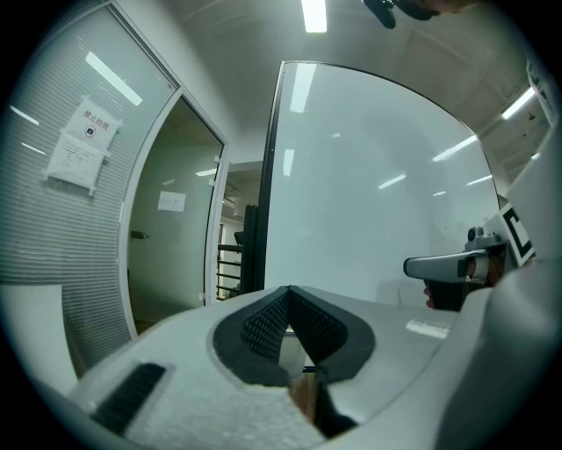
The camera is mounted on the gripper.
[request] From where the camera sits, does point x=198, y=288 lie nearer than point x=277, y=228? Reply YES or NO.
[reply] NO
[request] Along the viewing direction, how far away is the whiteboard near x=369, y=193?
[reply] approx. 225mm
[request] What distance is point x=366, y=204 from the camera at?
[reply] approx. 223mm
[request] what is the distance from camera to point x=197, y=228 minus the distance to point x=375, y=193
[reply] approx. 1109mm
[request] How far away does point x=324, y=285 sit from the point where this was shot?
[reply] approx. 211mm
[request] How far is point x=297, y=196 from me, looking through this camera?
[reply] approx. 231mm
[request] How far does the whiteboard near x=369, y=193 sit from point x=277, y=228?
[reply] approx. 187mm
